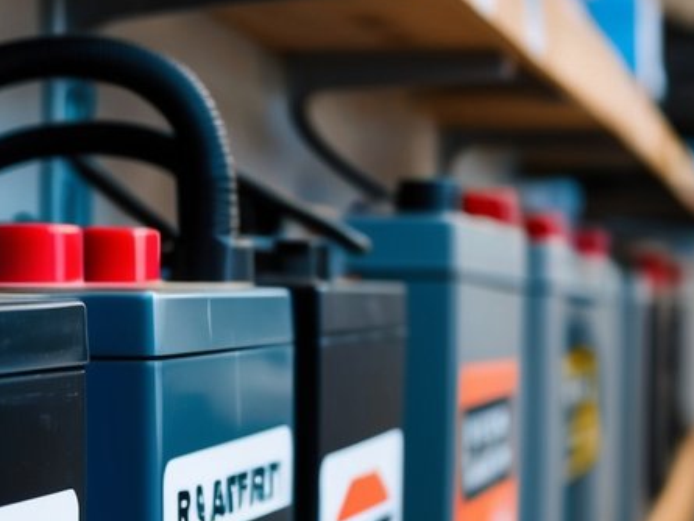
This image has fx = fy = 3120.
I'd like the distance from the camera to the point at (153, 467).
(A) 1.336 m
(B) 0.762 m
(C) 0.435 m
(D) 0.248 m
(B) 0.762 m
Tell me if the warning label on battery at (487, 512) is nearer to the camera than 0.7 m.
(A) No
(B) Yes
(A) No
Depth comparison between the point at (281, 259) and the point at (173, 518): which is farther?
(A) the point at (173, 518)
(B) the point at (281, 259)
(B) the point at (281, 259)
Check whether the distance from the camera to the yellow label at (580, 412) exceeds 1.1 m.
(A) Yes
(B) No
(A) Yes
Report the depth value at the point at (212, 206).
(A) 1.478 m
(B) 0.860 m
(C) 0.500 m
(B) 0.860 m
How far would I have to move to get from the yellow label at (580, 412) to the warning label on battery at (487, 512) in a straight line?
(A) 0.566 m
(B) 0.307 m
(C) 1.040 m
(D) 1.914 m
(A) 0.566 m
